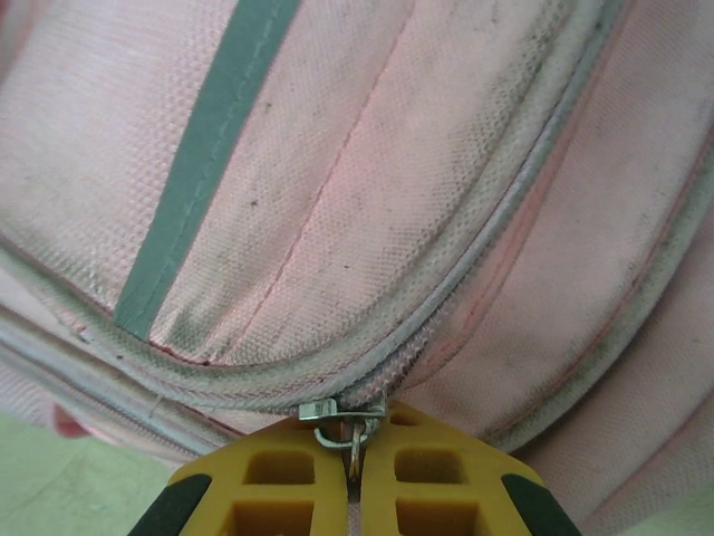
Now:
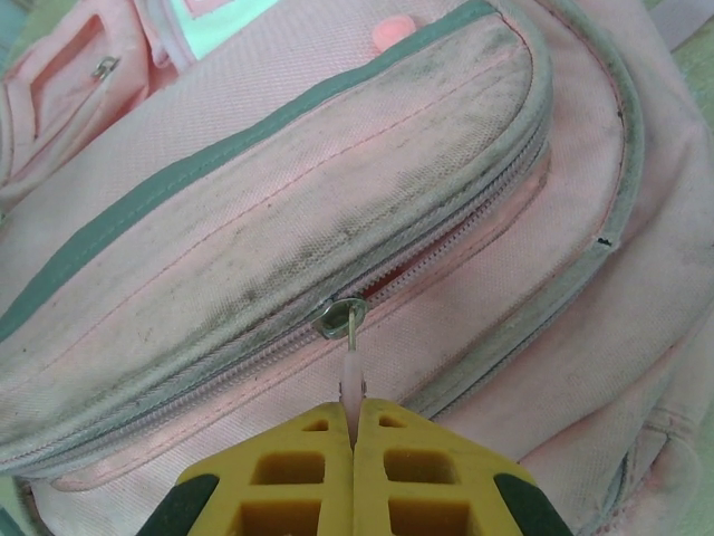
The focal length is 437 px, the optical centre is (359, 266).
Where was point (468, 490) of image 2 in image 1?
on the gripper
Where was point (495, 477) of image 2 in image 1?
on the gripper
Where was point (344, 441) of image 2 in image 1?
on the gripper
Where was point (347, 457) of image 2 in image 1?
on the gripper
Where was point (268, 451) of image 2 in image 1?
on the gripper
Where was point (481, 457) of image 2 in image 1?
on the gripper
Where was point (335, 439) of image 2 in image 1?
on the gripper
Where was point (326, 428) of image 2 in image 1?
on the gripper
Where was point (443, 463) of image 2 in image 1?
on the gripper
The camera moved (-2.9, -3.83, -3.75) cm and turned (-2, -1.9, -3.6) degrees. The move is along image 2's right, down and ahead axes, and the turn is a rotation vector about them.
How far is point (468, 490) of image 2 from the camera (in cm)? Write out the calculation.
Match in image 1: it moves with the camera, so can't triangulate
Depth by eye ≈ 6.0 cm
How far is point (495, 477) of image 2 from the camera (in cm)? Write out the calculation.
Match in image 1: it moves with the camera, so can't triangulate
Depth by eye ≈ 6.3 cm
